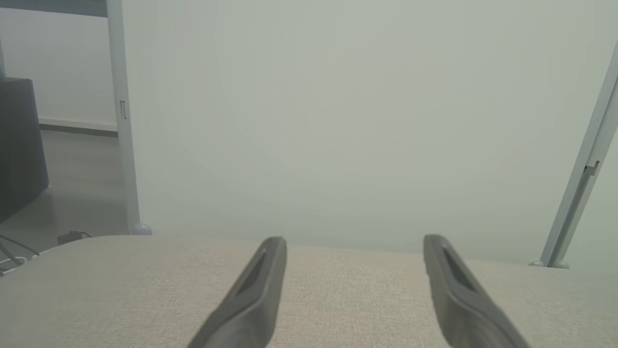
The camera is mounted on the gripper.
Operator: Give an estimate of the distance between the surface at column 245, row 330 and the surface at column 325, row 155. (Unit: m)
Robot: 0.66 m.
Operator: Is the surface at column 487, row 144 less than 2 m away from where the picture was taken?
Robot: Yes.
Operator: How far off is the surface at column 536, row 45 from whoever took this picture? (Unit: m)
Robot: 0.64 m.
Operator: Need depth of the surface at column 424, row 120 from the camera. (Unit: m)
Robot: 0.70 m.
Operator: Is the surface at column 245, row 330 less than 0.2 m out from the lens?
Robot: Yes.
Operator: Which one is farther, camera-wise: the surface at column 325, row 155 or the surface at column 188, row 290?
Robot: The surface at column 325, row 155.
